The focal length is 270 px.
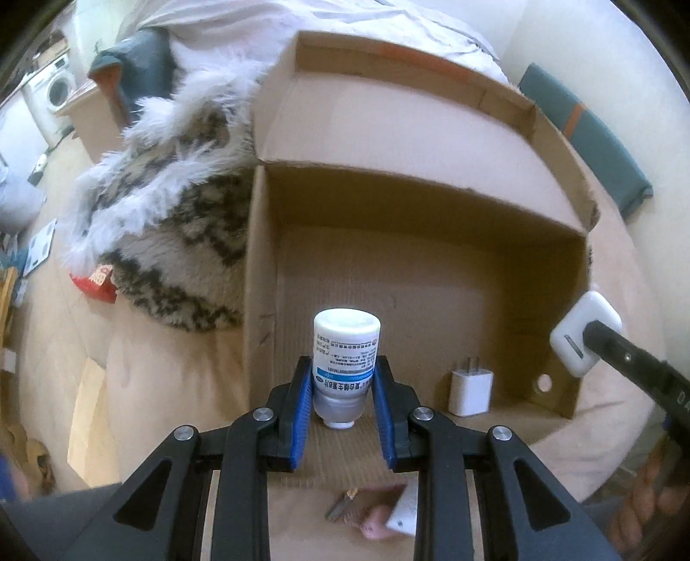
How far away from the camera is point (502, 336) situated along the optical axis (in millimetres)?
252

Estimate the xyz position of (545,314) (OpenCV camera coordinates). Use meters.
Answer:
(0.212, 0.022, 0.219)

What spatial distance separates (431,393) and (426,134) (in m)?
0.223

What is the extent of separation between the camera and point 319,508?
0.577 ft

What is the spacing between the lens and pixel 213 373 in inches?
8.22

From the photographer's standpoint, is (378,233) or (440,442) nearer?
(440,442)

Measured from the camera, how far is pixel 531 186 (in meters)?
0.166

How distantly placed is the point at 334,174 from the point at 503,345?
0.814ft

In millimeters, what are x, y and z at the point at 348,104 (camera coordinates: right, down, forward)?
(4, -138, 160)

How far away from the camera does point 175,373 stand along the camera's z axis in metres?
0.202

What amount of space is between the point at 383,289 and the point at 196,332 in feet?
0.582

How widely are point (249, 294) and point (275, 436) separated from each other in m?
0.068

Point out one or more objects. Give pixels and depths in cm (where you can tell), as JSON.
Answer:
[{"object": "white rounded case", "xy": [573, 326]}, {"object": "bed", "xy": [164, 389], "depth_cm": 19.4}, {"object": "cardboard box", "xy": [431, 276], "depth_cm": 24.1}, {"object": "white pill bottle", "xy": [343, 358], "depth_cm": 9.6}]

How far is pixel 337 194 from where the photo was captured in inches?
6.22

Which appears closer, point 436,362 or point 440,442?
point 440,442

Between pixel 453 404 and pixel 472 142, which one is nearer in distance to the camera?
pixel 472 142

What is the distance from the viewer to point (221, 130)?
0.164 metres

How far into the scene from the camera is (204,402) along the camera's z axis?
0.197 m
